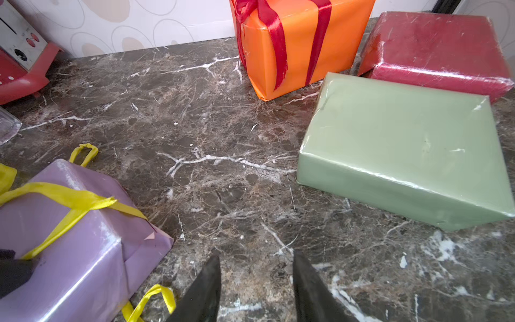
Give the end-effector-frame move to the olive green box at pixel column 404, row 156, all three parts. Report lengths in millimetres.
Right: 139 mm / up: 14 mm / forward: 93 mm.
